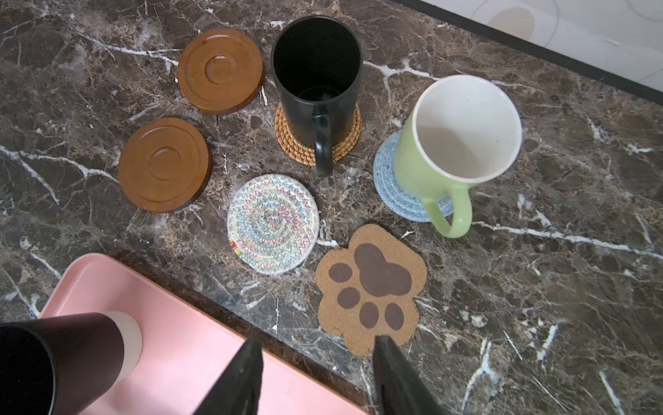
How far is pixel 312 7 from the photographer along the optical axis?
35.0cm

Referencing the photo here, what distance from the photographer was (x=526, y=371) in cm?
27.8

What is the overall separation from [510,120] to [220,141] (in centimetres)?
29.7

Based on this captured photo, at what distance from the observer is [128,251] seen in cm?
29.2

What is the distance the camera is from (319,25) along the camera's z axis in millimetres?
231

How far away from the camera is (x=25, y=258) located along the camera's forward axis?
0.949 feet

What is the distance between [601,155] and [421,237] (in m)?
0.231

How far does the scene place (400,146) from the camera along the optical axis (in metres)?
0.243

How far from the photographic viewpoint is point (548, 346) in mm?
283

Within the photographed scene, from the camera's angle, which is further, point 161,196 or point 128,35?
point 128,35

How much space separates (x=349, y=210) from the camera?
0.304 metres

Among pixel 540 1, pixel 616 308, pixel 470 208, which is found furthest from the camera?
pixel 540 1

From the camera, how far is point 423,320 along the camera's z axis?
28.5 centimetres

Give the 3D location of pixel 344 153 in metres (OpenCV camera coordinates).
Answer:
(0.015, -0.059, 0.310)

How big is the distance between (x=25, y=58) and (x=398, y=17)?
0.510 metres

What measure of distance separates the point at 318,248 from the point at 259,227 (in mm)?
70

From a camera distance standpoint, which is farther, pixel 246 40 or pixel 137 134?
pixel 246 40

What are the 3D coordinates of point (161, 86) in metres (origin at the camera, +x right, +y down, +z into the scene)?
(-0.223, -0.148, 0.328)

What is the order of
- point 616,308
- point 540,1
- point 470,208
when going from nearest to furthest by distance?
point 470,208, point 616,308, point 540,1

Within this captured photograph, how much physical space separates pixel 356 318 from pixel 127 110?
37.1cm

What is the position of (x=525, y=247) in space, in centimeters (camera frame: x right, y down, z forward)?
(21.3, 4.1, 29.9)

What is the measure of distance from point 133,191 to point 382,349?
0.328 m

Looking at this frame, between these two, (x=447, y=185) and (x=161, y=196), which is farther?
(x=161, y=196)
